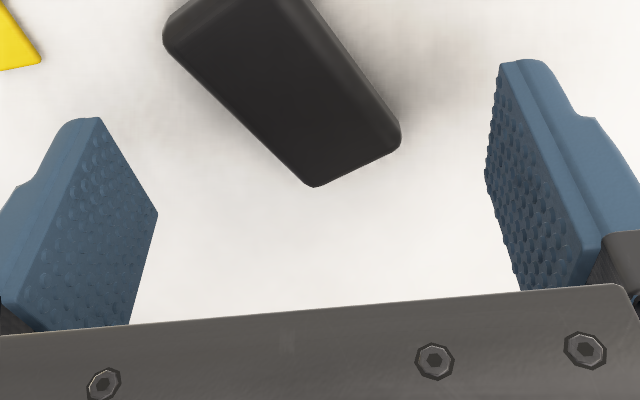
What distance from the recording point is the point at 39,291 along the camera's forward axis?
94 mm

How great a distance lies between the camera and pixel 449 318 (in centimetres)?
6.5

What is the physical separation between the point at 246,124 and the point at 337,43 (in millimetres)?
34

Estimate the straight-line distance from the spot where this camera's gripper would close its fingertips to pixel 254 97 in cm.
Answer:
1.9

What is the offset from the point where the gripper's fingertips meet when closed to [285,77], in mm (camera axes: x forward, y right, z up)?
(-3, -5, 18)

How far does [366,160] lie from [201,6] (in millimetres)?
63

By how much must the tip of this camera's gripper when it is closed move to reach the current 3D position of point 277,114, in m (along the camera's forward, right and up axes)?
(0.006, -0.008, 0.010)

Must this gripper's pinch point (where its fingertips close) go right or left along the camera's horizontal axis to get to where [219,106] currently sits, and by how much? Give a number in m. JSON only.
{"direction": "left", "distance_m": 0.027}

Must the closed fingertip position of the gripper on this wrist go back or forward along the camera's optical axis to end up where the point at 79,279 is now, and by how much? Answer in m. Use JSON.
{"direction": "back", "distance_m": 0.024}

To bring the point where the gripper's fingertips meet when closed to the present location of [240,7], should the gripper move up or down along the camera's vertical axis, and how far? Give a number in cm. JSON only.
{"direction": "up", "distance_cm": 3.0}

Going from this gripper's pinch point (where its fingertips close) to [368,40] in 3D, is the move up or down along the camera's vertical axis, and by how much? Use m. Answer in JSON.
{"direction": "up", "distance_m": 0.030}

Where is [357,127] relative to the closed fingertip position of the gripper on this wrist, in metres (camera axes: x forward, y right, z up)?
(0.009, 0.015, 0.007)

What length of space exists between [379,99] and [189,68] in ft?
0.172

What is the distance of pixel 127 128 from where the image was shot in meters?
0.158

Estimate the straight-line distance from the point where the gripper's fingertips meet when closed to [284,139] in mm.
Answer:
14

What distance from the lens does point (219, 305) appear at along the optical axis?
0.790 feet

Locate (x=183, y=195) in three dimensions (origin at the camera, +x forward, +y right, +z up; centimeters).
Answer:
(18.1, -5.0, 0.2)

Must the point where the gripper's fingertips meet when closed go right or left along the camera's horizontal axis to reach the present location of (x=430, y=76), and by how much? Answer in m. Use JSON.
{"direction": "right", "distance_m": 0.036}

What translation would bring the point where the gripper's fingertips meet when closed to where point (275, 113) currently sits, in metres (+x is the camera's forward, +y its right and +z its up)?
(0.005, -0.008, 0.010)

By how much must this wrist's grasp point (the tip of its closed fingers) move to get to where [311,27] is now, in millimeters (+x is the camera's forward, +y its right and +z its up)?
(-12, 2, 28)
